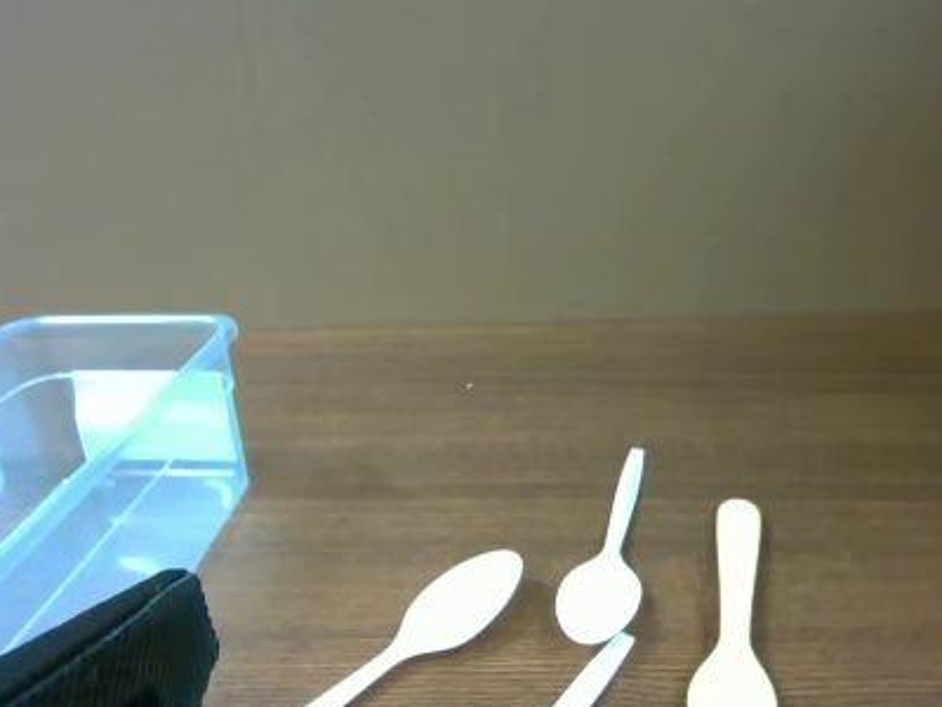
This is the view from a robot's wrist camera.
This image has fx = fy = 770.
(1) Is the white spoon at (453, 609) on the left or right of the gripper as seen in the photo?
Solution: Left, no doubt.
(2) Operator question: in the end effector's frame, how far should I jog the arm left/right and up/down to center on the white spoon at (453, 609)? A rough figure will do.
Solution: It's 0.06 m to the left and 0.18 m down.
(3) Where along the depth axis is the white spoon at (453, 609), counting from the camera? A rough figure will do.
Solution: About 0.34 m from the camera.
